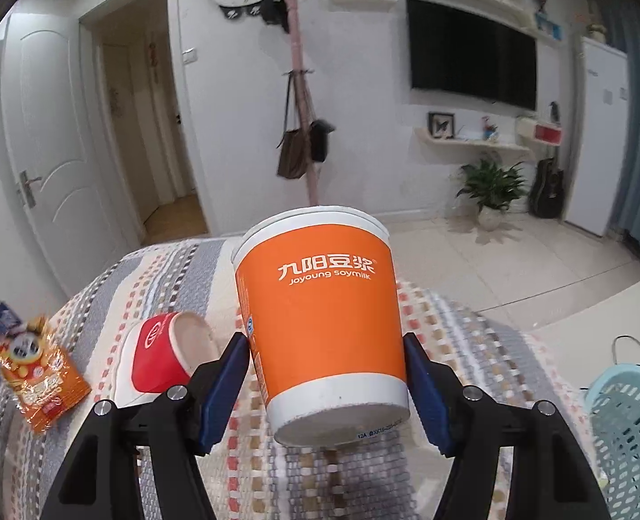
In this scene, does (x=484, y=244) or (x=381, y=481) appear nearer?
(x=381, y=481)

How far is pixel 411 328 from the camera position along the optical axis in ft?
0.576

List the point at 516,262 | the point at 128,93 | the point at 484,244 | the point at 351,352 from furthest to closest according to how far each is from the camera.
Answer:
the point at 128,93 → the point at 484,244 → the point at 516,262 → the point at 351,352

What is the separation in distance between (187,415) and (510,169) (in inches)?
83.64

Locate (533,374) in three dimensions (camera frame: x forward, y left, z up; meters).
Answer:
(0.132, -0.144, -0.076)

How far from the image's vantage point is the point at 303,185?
1.633 metres

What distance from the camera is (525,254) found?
1.408m

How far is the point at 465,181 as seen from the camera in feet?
5.501

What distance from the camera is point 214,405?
2.89 inches

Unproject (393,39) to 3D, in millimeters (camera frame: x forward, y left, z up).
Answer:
(1161, -411, 1279)

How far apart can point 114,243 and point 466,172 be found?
2.473 metres

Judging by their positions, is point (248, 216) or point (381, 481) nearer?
point (381, 481)

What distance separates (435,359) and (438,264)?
138.9 cm

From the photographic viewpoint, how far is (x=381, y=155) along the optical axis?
1576 mm

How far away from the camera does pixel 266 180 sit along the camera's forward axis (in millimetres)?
1604

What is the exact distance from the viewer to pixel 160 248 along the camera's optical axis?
310 mm

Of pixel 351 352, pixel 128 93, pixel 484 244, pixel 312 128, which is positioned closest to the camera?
pixel 351 352

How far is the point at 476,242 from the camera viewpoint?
1557 millimetres

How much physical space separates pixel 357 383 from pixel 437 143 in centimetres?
171.5

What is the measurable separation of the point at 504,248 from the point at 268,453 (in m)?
1.826

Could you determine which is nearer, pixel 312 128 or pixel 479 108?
pixel 312 128

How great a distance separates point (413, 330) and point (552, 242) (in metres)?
2.109

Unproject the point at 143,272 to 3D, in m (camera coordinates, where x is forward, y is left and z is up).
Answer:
(0.262, 0.198, -0.012)
